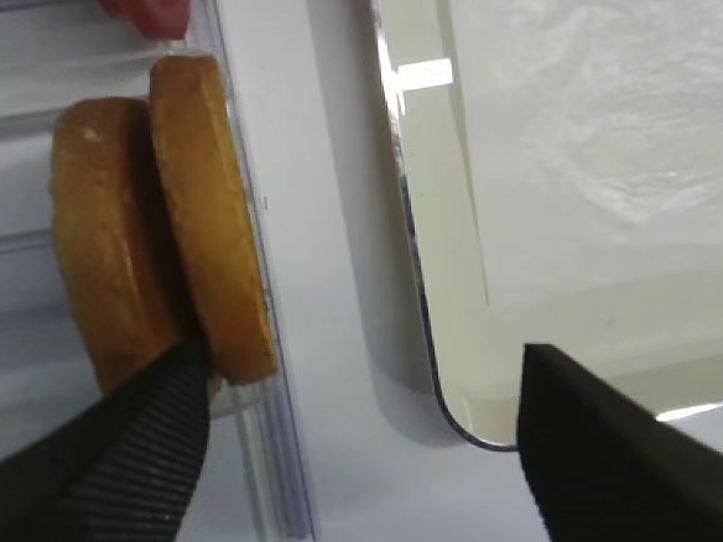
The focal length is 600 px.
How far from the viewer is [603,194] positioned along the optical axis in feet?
0.834

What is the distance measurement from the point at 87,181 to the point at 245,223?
0.037 meters

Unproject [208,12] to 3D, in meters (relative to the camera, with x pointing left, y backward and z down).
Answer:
(0.058, -0.226, -0.097)

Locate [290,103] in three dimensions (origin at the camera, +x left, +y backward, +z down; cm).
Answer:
(2.8, -23.4, -6.5)

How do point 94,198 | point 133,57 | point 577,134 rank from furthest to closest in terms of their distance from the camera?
point 577,134 > point 133,57 > point 94,198

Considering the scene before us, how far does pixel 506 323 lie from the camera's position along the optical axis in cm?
25.6

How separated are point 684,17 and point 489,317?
0.484 feet

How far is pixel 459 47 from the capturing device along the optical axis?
238 mm

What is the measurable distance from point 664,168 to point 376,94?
0.413ft

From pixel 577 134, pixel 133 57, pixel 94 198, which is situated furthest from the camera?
pixel 577 134

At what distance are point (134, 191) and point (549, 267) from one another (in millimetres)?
174

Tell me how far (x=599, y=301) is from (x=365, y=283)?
3.97 inches

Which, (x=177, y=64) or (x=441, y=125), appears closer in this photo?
(x=177, y=64)

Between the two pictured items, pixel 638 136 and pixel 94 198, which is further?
pixel 638 136

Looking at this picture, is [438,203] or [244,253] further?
[438,203]

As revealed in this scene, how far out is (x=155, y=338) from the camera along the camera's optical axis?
0.143 meters

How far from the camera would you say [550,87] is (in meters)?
0.245

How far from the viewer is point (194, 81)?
0.149m

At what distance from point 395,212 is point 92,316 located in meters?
0.135

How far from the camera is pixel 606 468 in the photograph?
0.280ft

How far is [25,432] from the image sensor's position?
0.239 metres

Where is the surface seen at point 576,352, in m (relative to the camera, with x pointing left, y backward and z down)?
(-0.092, -0.262, 0.035)

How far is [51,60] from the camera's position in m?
0.222
